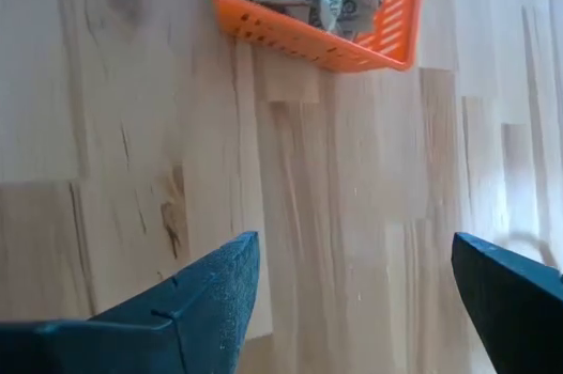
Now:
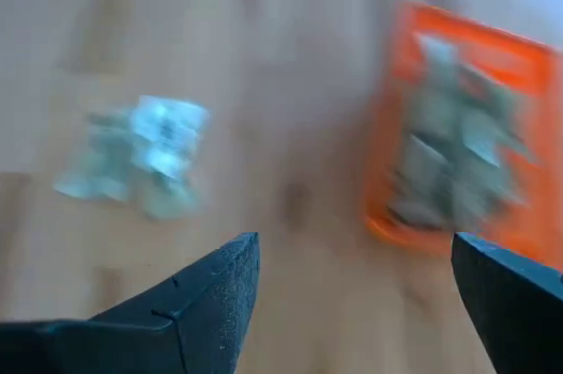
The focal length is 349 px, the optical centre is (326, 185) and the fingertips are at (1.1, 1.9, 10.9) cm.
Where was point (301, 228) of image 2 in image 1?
[140, 19]
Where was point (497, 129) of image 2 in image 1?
out of view
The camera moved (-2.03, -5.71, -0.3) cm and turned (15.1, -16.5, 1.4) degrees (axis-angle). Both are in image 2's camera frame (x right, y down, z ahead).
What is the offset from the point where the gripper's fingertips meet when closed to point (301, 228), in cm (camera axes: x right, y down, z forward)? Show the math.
In image 1: (140, 19)
Lens distortion: small
Corrected for the turn = (140, 19) rotated by (-15.1, 16.5, -1.4) degrees = (262, 135)
Disparity in y = 135 - 228 = -93 px
Pixels from centre = 135 - 185 = -50 px
Depth = (focal length * move down - pixels from centre * move ahead) / disparity = (349 * (-5.71) - (-50) * (-0.3)) / (-93) = (-1992.79 - 15) / (-93) = -2007.79 / (-93) = 21.6 cm
Right of the camera = (x - centre x) * depth / focal length = (301 - 326) * 21.6 / 349 = -1.5 cm
Down from the camera = (y - centre y) * depth / focal length = (228 - 185) * 21.6 / 349 = 2.7 cm
Offset = (right, down, depth) - fingertips = (-1.5, 2.7, 21.6) - (1.1, 1.9, 10.9) = (-2.6, 0.8, 10.7) cm
Between the fingers? no
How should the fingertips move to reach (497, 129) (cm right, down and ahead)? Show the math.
In image 1: out of view, so can't triangulate
Depth by eye: about 21.8 cm
Right of the camera = (x - centre x) * depth / focal length = (497 - 326) * 21.8 / 349 = 10.7 cm
Down from the camera = (y - centre y) * depth / focal length = (129 - 185) * 21.8 / 349 = -3.5 cm
Offset = (right, down, depth) - fingertips = (10.7, -3.5, 21.8) - (1.1, 1.9, 10.9) = (9.6, -5.4, 10.9) cm
Between the fingers? no
